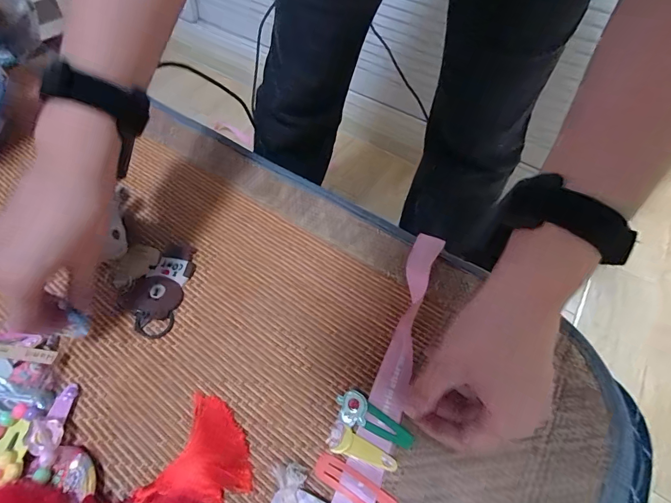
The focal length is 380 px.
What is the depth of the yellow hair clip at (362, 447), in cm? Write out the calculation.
Opposite edges: (331, 428), (395, 471)
Actual size ≈ 5.2 cm
Size in the image = sqrt((395 - 331)^2 + (471 - 428)^2) = 77 px
Distance from the camera = focal length * actual size / size in the image = 380 * 5.2 / 77 = 25.7 cm
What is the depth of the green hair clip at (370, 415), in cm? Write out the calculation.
Opposite edges: (341, 394), (409, 449)
Actual size ≈ 6.0 cm
Size in the image = sqrt((409 - 341)^2 + (449 - 394)^2) = 87 px
Distance from the camera = focal length * actual size / size in the image = 380 * 6.0 / 87 = 26.2 cm
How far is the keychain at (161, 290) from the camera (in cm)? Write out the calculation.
Opposite edges: (174, 243), (138, 333)
Actual size ≈ 8.6 cm
Size in the image = sqrt((174 - 138)^2 + (333 - 243)^2) = 97 px
Distance from the camera = focal length * actual size / size in the image = 380 * 8.6 / 97 = 33.7 cm
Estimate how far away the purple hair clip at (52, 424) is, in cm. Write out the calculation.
Opposite edges: (69, 383), (43, 456)
Actual size ≈ 5.4 cm
Size in the image = sqrt((69 - 43)^2 + (456 - 383)^2) = 77 px
Distance from the camera = focal length * actual size / size in the image = 380 * 5.4 / 77 = 26.6 cm
